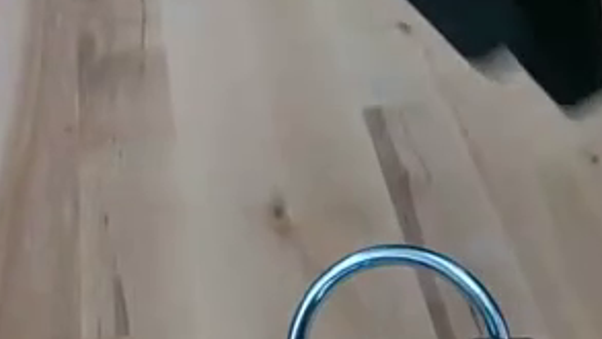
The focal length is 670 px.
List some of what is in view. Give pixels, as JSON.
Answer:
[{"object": "small silver hook", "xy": [397, 255]}]

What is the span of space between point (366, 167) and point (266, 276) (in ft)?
0.239

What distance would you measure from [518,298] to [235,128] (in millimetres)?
160

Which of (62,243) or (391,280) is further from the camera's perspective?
(62,243)

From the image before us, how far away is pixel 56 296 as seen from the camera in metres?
0.286

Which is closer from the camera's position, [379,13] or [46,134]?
[46,134]

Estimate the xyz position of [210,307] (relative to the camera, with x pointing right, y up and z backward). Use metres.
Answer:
(-0.035, -0.056, -0.274)

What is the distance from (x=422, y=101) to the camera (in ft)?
1.120

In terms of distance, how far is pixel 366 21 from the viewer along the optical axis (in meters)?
0.387

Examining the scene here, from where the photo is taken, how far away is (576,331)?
24.8cm

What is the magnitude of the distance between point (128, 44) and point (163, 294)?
0.161 m

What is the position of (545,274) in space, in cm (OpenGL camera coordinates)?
(10.4, -4.4, -26.7)

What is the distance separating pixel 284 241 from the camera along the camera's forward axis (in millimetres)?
292

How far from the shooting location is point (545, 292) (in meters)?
0.262

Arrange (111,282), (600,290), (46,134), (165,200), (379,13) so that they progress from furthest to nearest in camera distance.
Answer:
1. (379,13)
2. (46,134)
3. (165,200)
4. (111,282)
5. (600,290)

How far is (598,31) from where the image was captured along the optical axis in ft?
0.465

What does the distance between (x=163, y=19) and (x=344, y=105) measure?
12.1 cm

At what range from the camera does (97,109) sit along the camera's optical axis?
355 millimetres
